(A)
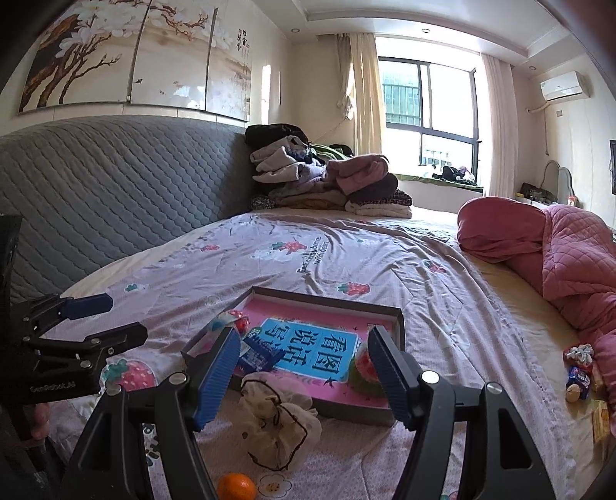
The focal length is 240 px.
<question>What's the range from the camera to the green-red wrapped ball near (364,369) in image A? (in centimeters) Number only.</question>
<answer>25.3</answer>
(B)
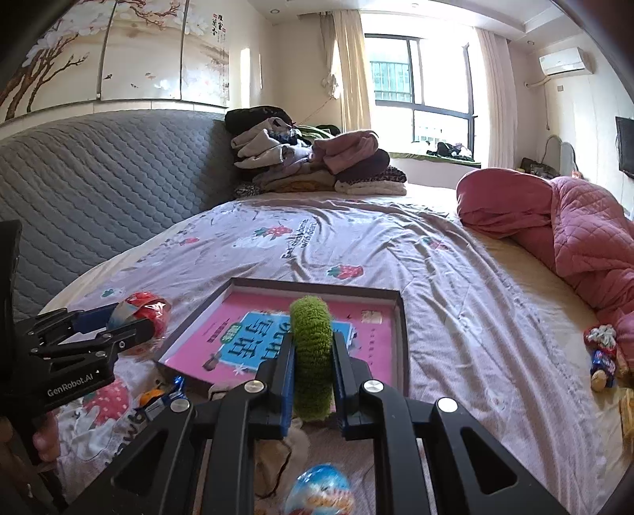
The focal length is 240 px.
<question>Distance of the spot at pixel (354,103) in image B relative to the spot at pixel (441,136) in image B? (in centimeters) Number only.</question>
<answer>150.9</answer>
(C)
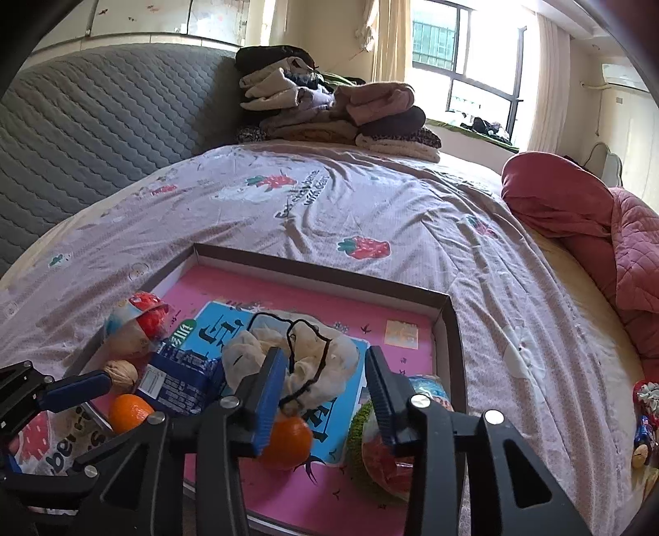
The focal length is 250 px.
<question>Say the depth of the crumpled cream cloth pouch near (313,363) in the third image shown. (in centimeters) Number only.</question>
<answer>13.0</answer>
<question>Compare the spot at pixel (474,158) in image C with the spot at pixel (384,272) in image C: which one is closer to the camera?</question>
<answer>spot at pixel (384,272) in image C</answer>
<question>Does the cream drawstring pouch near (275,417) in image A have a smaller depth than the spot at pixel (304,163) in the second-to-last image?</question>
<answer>Yes</answer>
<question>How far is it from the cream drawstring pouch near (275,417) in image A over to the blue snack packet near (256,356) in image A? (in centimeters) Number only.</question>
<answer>10.6</answer>
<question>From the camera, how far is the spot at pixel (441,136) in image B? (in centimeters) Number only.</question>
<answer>267.3</answer>
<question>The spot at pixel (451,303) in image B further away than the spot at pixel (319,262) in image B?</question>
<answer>No</answer>
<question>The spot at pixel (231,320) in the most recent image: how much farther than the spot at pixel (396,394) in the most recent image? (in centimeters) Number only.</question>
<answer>14.5</answer>
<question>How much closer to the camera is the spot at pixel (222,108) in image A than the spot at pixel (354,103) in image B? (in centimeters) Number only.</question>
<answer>71.9</answer>
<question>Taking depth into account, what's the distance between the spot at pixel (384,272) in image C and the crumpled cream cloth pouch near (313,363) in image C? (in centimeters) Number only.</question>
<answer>20.2</answer>
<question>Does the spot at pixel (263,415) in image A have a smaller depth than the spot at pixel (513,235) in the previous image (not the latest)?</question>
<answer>Yes</answer>
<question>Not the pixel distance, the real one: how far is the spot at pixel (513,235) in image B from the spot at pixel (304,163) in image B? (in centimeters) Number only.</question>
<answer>111.8</answer>
